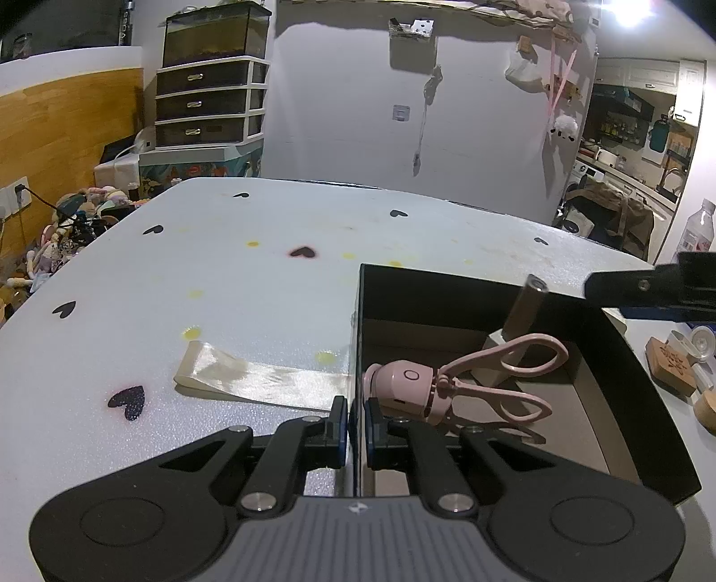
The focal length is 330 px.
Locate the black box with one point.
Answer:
[582,309]

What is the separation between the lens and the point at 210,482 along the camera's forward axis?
63mm

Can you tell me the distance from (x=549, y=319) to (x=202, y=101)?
41.51 inches

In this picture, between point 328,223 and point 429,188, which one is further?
point 429,188

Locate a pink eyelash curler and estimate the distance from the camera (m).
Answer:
(452, 381), 0.191 m

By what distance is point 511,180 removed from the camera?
3.429 ft

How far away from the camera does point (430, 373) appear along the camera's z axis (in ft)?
0.651

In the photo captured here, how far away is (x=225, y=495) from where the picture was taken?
0.067 metres

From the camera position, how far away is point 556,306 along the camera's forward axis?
227 millimetres

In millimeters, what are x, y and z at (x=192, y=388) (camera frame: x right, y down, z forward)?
(-110, 41, 200)

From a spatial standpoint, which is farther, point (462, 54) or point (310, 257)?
point (462, 54)

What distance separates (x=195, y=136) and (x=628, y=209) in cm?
155.7

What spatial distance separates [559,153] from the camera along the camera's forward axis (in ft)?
3.089

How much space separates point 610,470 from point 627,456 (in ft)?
0.063

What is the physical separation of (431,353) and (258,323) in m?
0.138

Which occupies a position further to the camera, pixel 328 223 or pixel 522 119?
pixel 522 119

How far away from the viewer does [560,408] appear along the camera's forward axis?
220 millimetres

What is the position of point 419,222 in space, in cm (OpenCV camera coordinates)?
(9.3, -15.4, 47.2)

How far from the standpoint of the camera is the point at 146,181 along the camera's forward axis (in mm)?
834
